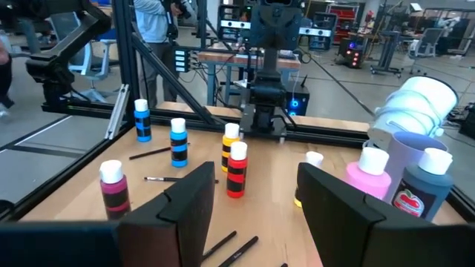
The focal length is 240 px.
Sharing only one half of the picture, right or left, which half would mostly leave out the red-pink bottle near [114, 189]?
right
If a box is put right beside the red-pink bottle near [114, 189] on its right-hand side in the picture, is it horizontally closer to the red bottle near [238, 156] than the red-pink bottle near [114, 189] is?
yes
